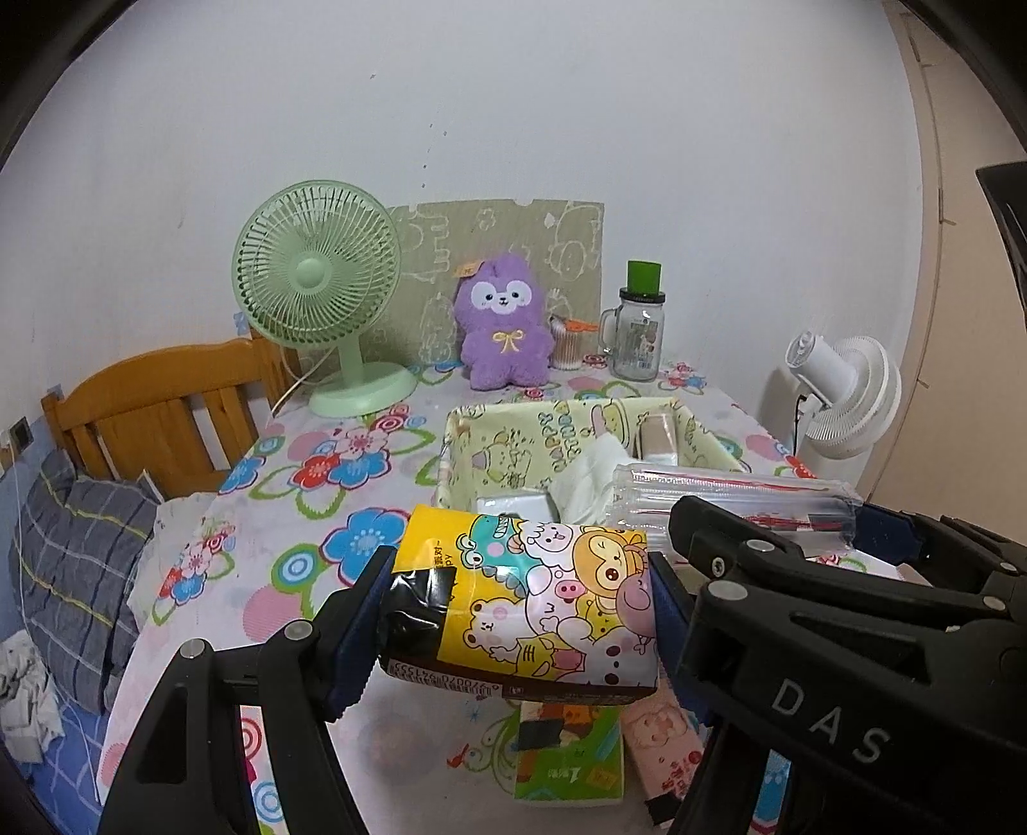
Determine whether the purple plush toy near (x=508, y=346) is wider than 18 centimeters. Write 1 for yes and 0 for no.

0

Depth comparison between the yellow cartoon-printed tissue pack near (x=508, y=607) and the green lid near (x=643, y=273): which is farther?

green lid

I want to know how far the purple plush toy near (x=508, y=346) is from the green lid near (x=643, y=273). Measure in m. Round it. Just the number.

0.23

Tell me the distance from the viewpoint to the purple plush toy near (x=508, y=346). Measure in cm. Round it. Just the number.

54

